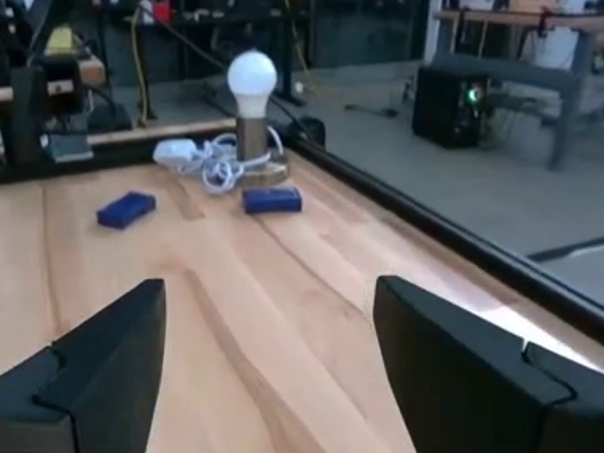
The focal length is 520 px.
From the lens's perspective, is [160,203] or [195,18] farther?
[195,18]

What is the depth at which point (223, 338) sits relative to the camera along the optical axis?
0.370m

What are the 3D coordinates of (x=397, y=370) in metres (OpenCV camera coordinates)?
(0.017, 0.026, 0.098)

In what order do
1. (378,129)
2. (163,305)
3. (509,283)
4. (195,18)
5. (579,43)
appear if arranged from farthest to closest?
(378,129)
(195,18)
(579,43)
(509,283)
(163,305)

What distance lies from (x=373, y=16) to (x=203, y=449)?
4.692 m

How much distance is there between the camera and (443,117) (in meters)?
3.413

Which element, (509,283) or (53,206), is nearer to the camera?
(509,283)

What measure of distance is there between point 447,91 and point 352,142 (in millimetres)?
660

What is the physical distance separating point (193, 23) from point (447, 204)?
204.2cm

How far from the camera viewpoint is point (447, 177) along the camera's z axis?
3.016 meters

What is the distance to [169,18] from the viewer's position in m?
3.385

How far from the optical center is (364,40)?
4.573 m

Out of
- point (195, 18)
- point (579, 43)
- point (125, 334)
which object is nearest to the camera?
point (125, 334)

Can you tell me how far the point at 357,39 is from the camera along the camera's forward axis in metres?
4.549

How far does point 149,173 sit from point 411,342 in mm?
635

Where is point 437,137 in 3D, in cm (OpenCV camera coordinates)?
(86.0, -57.2, 349.4)

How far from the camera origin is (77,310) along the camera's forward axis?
39.2cm

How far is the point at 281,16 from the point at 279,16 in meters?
0.011

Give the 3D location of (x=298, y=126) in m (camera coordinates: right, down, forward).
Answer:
(-0.007, -0.150, 0.792)

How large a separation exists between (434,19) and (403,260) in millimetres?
3519

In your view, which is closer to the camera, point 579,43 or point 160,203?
point 160,203

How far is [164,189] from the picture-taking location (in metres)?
0.626

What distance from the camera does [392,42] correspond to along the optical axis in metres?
4.652
